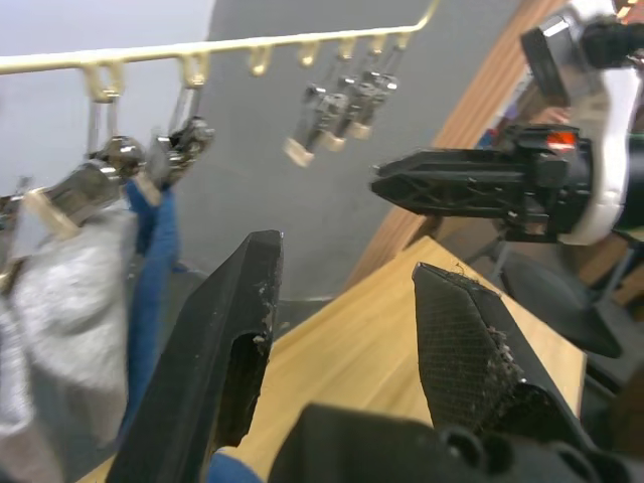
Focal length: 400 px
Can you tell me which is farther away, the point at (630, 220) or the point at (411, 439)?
The point at (630, 220)

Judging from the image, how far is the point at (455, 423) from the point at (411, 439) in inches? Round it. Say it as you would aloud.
One inch

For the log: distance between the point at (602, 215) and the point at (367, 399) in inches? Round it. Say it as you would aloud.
Eleven inches

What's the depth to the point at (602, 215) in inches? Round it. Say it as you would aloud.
Seven inches

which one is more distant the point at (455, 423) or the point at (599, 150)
The point at (599, 150)

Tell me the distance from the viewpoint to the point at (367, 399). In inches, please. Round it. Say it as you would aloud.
Fifteen inches

